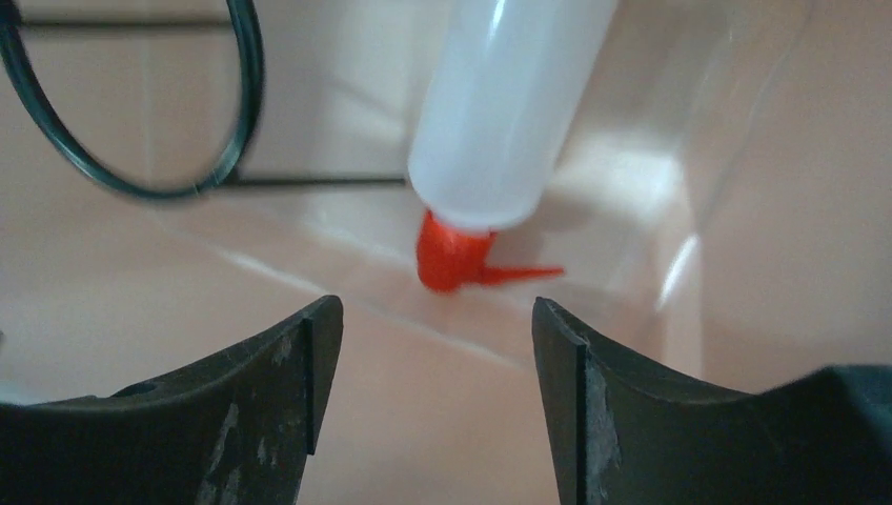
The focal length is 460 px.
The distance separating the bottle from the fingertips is 2.2 in.
